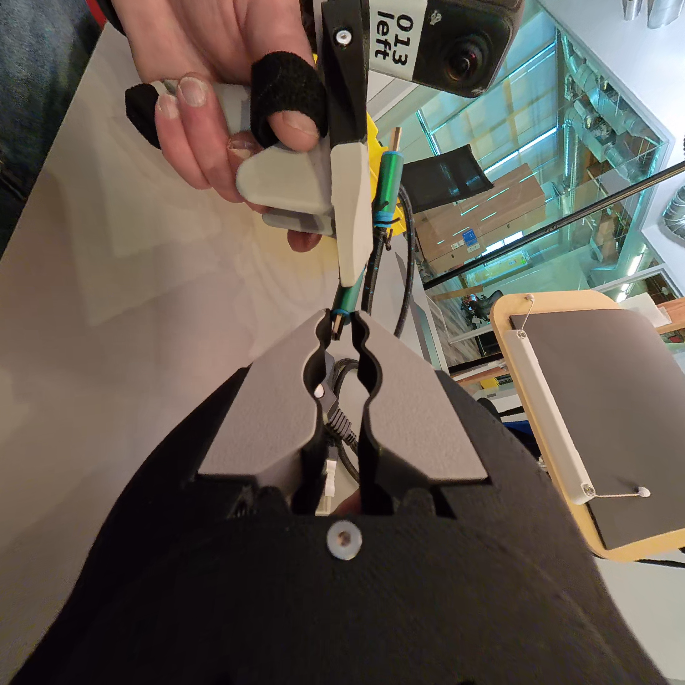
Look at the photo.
Prompt: Estimate depth: the spot at [401, 107]. (Unit: feet)
Response: It's about 14.8 feet away.

Prompt: Work out how far the spot at [401, 107] is from the spot at [618, 75]. (Unit: feet)
Response: About 8.9 feet apart.

Prompt: Along the viewing direction, how far away is the spot at [555, 174] (feet)?
Response: Somewhere near 16.1 feet.

Prompt: Which one is farther, camera-wise: the spot at [61, 226] or the spot at [441, 109]?
Response: Farther: the spot at [441, 109]

Prompt: Which is closest to the camera between the spot at [618, 75] and the spot at [665, 298]?
Response: The spot at [618, 75] is closer.

Prompt: what is distance of the spot at [238, 120] to the camera
(Unit: feet)
Response: Maybe 0.5 feet.

Prompt: what's the real distance the spot at [665, 298] to the spot at [555, 174]
(Unit: feet)
Response: 8.6 feet or so.

